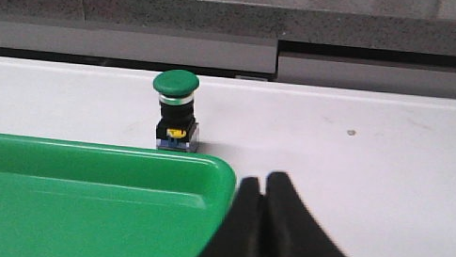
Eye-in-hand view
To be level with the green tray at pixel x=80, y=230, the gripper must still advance 17.8 centimeters.
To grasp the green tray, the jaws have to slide left.
